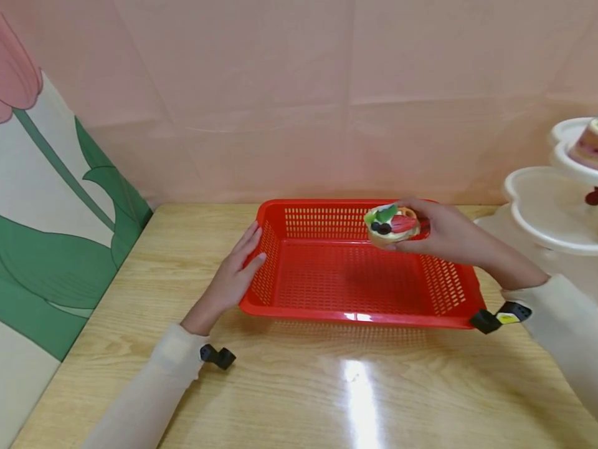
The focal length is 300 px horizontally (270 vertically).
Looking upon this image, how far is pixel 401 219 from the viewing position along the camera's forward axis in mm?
422

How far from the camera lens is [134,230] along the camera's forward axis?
0.682 metres

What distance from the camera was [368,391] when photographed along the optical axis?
0.436 meters

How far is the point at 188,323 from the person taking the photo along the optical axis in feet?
1.324

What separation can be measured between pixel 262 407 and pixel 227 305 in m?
0.175

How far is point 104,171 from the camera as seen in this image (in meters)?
0.575

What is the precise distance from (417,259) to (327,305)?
21.4cm

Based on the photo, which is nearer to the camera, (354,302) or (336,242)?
(354,302)

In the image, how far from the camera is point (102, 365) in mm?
475

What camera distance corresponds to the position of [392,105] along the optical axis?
51.4 centimetres

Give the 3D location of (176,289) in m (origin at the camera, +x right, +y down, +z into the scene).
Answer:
(-0.246, 0.145, 0.579)

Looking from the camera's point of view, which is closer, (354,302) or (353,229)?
(354,302)

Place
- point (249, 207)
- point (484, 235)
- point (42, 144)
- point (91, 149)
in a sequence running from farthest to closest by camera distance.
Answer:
point (249, 207)
point (91, 149)
point (42, 144)
point (484, 235)

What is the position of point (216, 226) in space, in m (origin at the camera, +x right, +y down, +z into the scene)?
(-0.198, 0.006, 0.696)

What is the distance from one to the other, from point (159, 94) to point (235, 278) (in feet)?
1.230

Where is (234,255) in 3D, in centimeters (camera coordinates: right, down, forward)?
(-10.3, 5.5, 46.8)

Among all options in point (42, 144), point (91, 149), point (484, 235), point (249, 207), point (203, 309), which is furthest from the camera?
point (249, 207)

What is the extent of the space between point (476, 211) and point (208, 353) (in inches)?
25.37

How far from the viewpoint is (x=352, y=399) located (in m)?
0.430

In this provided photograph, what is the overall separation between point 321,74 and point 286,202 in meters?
0.253

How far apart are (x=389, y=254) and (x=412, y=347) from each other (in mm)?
201

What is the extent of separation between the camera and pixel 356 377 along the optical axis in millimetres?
449

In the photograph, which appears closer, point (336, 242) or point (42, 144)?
point (42, 144)
